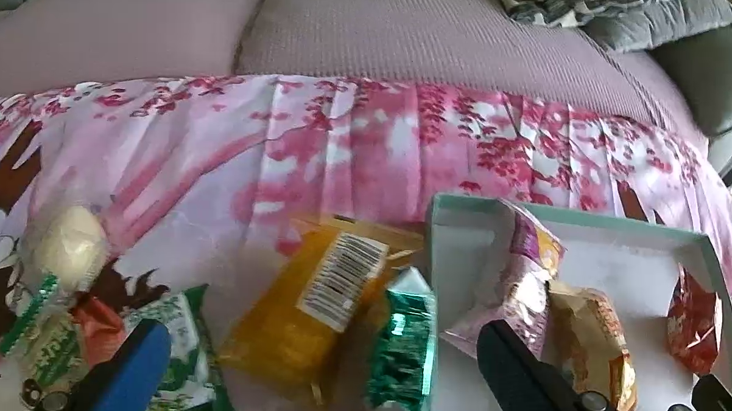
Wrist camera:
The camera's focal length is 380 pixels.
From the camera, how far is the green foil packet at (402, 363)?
About 14.3 centimetres
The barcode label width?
About 2.3 centimetres
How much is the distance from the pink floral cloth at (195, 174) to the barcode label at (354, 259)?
About 14.9 centimetres
